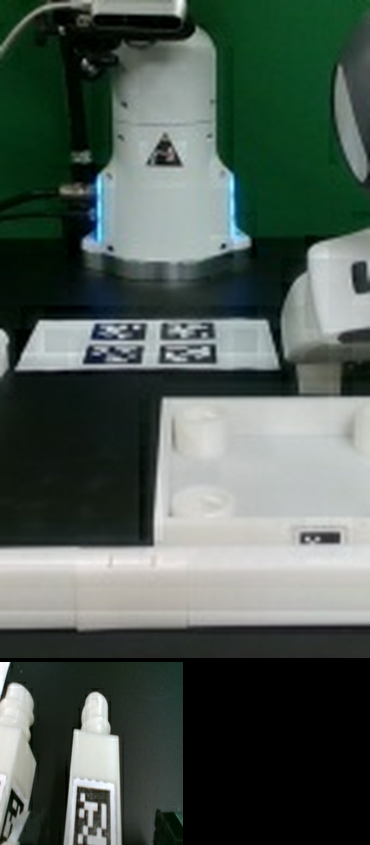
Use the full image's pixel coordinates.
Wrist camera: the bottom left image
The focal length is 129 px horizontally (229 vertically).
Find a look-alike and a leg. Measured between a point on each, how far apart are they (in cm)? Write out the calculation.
Look-alike: pixel (16, 752), depth ≈ 7.8 cm
Leg: pixel (94, 784), depth ≈ 7.4 cm
Gap in the image plane ≈ 4.8 cm
Depth gap = 7.8 − 7.4 = 0.4 cm
Distance = √(gap in the image plane² + depth gap²) = √(4.8² + 0.4²) = 4.8 cm
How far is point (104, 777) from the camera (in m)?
0.076
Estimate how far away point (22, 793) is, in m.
0.087
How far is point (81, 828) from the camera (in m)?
0.067
